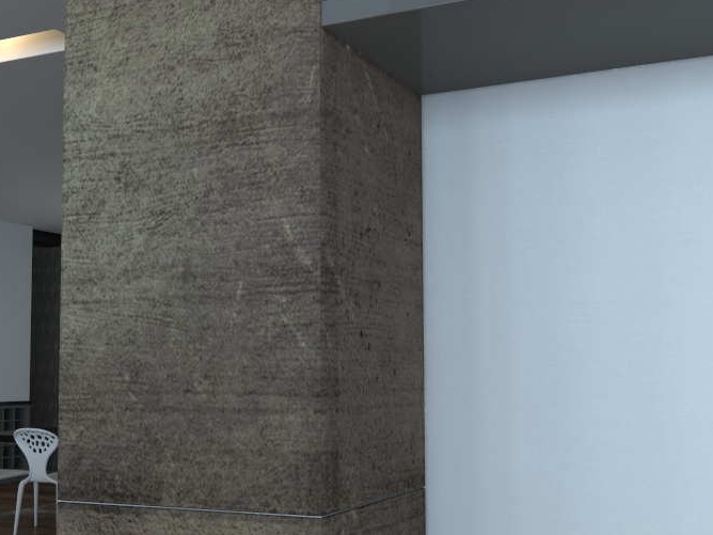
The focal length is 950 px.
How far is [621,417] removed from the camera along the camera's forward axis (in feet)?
5.23

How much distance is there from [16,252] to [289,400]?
412 inches

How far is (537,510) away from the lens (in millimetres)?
1642

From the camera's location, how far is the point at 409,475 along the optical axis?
167cm

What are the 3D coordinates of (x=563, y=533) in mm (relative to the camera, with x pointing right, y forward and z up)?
(359, 1618, -462)

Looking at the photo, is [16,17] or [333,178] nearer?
[333,178]

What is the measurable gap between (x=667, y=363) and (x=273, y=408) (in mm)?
665

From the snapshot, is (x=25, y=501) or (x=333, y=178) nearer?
(x=333, y=178)

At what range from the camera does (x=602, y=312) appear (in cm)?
163

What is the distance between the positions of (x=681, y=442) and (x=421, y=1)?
0.83 metres

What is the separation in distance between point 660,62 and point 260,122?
2.28 feet

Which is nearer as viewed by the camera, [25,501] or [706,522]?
[706,522]

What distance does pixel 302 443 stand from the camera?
1.40 metres

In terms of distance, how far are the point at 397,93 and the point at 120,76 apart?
1.58ft

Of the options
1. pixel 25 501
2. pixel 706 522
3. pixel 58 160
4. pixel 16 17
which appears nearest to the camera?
pixel 706 522

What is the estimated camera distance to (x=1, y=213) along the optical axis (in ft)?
34.3

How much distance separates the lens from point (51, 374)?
1222cm

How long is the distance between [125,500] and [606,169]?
0.99 m

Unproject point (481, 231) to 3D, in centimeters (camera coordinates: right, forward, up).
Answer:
(23, 174, 7)

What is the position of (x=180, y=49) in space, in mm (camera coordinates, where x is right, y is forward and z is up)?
(-286, 1573, 355)

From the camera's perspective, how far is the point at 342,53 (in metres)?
1.52

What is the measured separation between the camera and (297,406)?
55.6 inches

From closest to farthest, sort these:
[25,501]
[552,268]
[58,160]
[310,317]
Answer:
[310,317]
[552,268]
[58,160]
[25,501]
